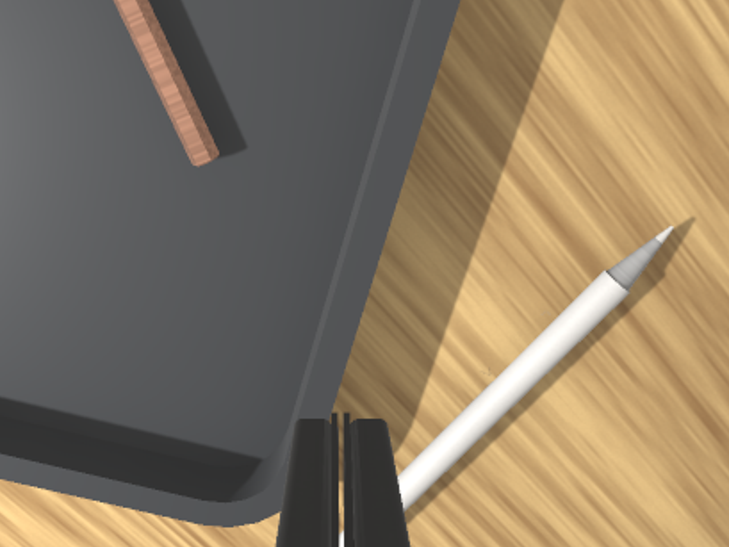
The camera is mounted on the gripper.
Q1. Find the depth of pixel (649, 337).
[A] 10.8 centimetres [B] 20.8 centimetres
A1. B

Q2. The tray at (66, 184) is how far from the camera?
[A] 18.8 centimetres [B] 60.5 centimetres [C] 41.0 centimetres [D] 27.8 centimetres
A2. A

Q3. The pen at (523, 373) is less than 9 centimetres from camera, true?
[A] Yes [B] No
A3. B

